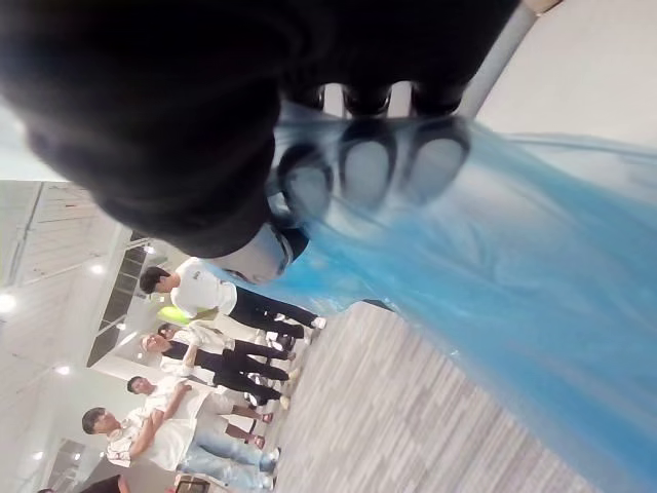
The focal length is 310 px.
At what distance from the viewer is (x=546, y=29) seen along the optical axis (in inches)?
25.91

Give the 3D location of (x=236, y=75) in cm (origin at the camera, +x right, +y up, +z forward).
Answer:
(-1.1, 2.5, 4.2)

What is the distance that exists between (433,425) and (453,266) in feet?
3.97

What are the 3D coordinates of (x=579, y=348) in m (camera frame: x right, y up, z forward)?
(0.115, -0.040, 0.136)

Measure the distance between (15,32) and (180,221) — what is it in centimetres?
3.7

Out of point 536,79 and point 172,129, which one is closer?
point 172,129

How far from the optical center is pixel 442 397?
113.0 cm

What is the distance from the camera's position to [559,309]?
0.14m

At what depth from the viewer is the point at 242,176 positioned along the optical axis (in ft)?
0.20

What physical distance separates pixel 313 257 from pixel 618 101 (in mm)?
536

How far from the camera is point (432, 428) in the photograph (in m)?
1.11

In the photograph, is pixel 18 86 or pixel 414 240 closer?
pixel 18 86

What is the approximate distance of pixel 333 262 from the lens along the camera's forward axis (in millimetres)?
122

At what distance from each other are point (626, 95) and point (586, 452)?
1.520 feet

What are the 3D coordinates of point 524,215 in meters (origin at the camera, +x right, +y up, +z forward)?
(0.083, 0.017, 0.125)

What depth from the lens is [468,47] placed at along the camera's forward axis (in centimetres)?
5.8

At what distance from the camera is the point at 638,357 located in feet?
0.45

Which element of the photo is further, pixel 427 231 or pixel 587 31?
pixel 587 31

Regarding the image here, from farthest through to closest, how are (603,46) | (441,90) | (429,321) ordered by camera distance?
(603,46), (429,321), (441,90)

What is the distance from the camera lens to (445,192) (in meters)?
0.11

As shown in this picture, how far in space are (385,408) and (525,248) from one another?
156.9cm

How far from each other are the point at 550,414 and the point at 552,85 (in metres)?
0.63

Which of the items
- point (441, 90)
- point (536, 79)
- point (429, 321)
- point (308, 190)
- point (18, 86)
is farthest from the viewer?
point (536, 79)
